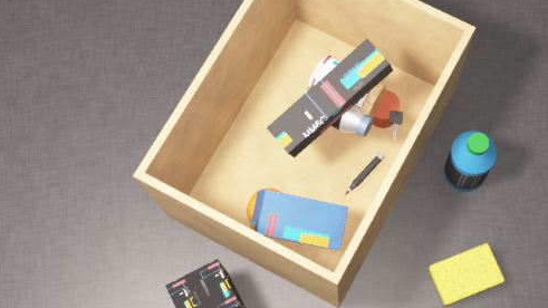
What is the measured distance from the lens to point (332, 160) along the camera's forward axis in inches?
50.82

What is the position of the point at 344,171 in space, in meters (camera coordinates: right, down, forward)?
(0.110, 0.027, 1.283)

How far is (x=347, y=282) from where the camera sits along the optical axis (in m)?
1.146

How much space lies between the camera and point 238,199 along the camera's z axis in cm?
128.4

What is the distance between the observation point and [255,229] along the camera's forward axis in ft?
3.775

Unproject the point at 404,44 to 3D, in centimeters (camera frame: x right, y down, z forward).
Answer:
(19.9, -16.8, 124.1)

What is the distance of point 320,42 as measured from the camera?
4.451 ft

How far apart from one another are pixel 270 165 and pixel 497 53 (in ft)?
1.367

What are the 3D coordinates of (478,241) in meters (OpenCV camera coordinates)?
(0.313, 0.134, 1.233)

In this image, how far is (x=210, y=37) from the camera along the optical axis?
4.525ft

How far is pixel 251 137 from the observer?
1.314m

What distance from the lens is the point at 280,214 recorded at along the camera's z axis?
1.137m

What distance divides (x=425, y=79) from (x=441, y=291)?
0.347 metres

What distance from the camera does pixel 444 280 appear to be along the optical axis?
1.190 m
